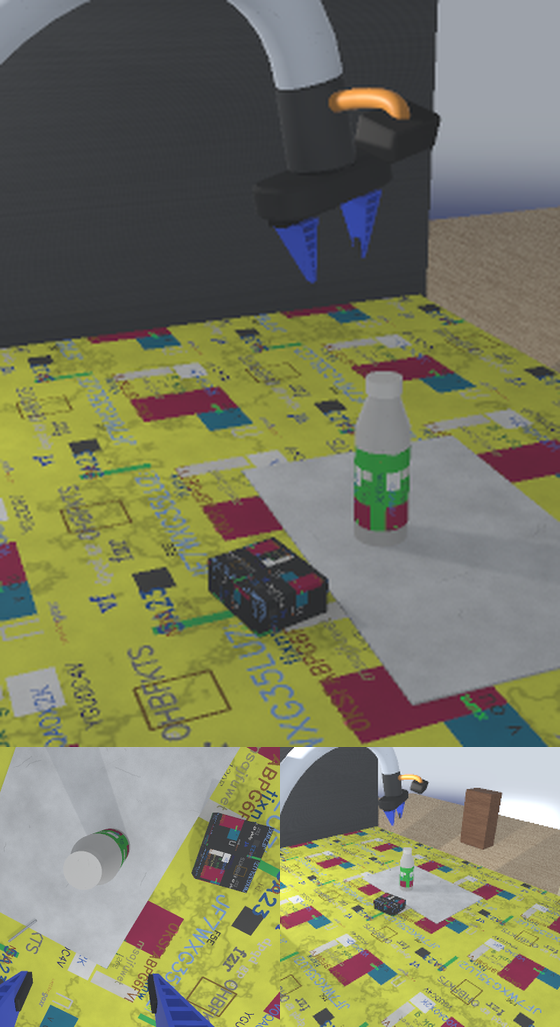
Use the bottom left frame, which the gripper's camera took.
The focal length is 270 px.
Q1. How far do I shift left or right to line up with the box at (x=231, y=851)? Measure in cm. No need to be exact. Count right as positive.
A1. 14

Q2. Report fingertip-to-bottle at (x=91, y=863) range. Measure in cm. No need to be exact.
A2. 10

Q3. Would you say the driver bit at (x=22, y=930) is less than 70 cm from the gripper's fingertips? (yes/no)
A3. yes

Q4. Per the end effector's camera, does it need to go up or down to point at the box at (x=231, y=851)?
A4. up

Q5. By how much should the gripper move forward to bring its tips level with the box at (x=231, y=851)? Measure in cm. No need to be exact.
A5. 20

